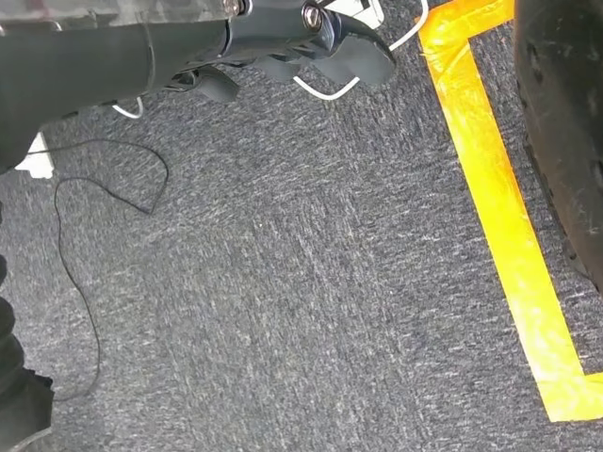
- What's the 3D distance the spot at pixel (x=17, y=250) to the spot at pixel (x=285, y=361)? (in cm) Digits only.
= 77.6
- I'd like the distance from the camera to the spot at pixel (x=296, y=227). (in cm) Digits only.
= 69.0
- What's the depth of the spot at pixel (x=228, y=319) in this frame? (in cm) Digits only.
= 76.5
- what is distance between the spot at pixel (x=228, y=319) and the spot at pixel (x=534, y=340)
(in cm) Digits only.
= 50.1
